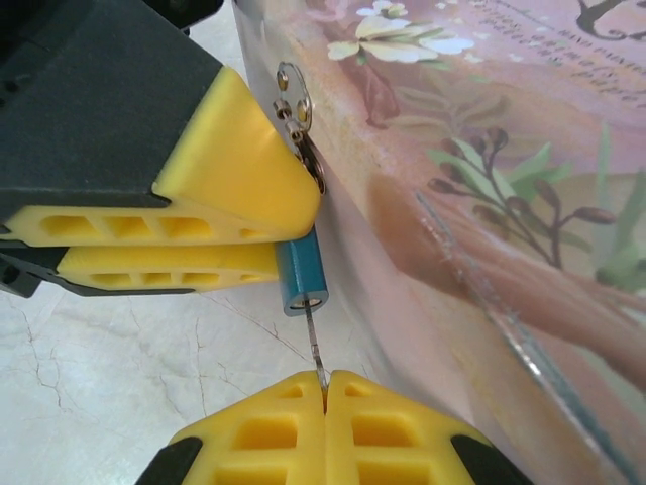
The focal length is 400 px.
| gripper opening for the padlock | 0.4 inches. |
